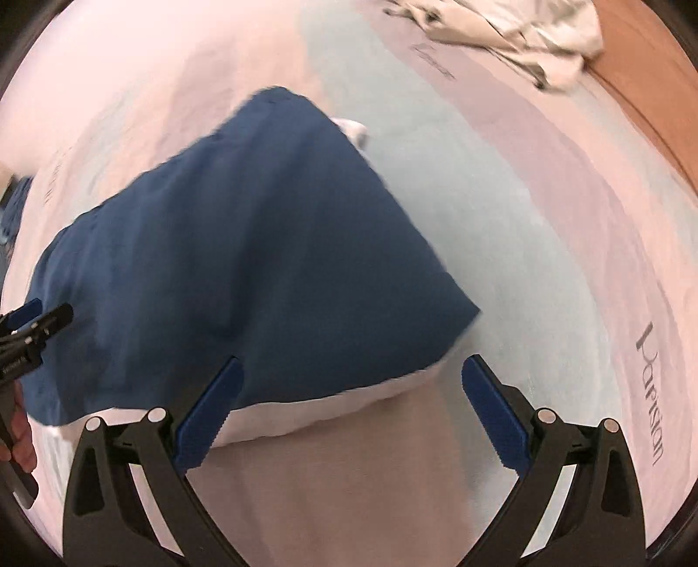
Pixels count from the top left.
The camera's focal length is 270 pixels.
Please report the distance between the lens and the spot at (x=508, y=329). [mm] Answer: ~182 mm
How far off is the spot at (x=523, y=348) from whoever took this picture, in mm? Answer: ~175 mm
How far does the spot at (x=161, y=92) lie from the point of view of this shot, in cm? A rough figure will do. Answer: ~39 cm
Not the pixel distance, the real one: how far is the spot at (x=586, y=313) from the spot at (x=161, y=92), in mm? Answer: ~863 mm
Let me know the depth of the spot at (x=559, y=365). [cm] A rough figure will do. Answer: ~17 cm
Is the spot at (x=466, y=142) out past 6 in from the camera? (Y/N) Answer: Y
